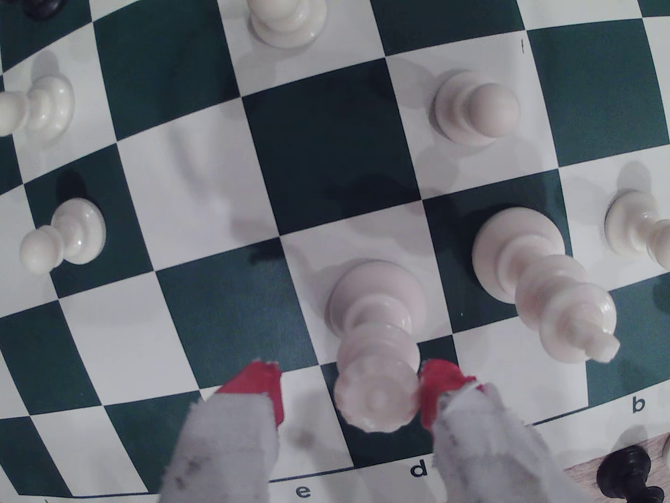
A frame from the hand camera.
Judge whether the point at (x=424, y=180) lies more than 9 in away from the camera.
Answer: No.
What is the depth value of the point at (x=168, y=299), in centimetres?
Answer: Depth: 15.3 cm.
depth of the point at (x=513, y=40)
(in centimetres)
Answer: It's roughly 13.1 cm from the lens.
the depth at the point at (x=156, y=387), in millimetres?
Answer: 161 mm, roughly.
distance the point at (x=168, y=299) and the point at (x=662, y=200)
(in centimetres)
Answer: Around 14.2 cm, point to point.
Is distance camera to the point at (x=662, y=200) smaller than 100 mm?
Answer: No.
